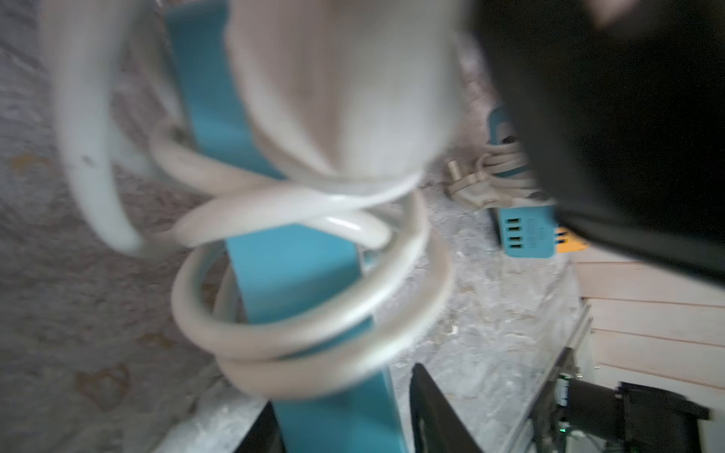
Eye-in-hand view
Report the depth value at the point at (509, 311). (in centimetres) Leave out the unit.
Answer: 30.1
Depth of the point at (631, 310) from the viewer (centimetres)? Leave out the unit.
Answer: 53.6
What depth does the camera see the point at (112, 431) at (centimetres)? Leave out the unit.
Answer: 8.8
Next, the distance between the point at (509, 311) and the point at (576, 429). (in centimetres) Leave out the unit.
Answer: 21.2
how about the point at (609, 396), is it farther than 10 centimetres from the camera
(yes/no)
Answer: Yes.
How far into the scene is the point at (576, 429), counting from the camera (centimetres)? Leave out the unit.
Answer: 34.9
